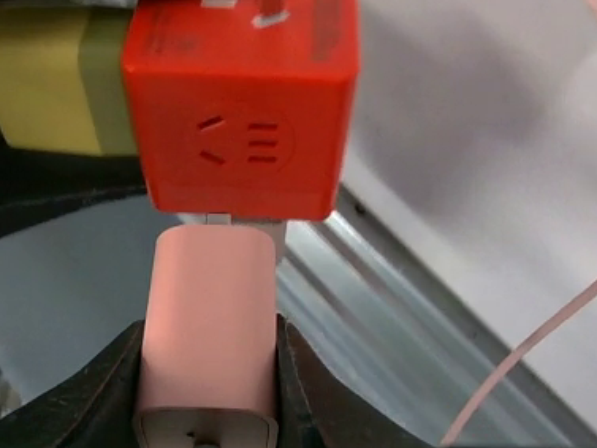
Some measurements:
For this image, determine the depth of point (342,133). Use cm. ~16.6 centimeters
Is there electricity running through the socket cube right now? I can't tell from a photo whether it has power.
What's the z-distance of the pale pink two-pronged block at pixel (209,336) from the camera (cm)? ~12.1 centimeters
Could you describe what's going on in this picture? A dark gripper is holding a pale pink block up close to a red cube with socket slots on its face. A yellowish object sits to the left of the cube. Behind them are a pale surface, some silvery metal strips and a thin pink cord.
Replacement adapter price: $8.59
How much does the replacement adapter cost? $8.59
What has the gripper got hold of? A pale pink plug-like block.
